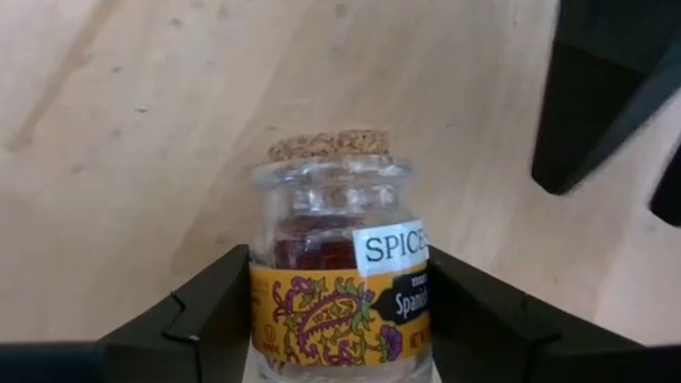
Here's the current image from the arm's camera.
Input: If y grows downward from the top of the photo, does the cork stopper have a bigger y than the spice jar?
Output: No.
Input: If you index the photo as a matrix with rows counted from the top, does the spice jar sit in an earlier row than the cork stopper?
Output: No.
